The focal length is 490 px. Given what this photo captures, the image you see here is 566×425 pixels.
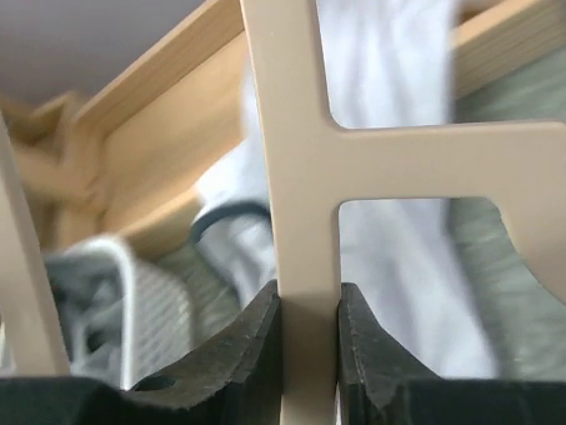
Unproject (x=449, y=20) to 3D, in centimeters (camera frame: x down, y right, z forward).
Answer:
(-12.9, 11.2, 32.6)

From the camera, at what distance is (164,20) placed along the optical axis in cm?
68.8

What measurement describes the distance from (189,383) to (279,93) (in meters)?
0.065

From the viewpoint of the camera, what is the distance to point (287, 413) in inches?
5.22

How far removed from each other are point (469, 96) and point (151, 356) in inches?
12.82

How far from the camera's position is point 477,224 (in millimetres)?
326

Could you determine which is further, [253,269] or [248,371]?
[253,269]

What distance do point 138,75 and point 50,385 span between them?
63.8 cm

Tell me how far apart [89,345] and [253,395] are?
1.386 feet

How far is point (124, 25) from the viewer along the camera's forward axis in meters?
0.697

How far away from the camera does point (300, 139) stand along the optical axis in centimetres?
11.2

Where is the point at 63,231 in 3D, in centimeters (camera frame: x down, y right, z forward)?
(2.4, -26.1, 60.9)

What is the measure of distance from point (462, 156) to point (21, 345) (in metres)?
0.145

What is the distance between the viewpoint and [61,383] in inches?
1.40

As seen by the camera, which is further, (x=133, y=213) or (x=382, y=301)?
(x=133, y=213)

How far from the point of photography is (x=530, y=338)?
28.1cm

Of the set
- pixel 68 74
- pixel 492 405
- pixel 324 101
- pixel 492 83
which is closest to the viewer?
pixel 492 405

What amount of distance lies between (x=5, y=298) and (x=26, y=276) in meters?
0.011

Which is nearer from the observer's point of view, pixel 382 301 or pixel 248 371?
pixel 248 371

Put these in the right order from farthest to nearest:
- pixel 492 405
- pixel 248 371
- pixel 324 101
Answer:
1. pixel 324 101
2. pixel 248 371
3. pixel 492 405

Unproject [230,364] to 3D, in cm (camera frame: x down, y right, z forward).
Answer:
(2.6, -0.9, 8.5)

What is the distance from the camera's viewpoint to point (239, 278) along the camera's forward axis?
0.426 m

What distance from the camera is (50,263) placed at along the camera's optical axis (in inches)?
18.64
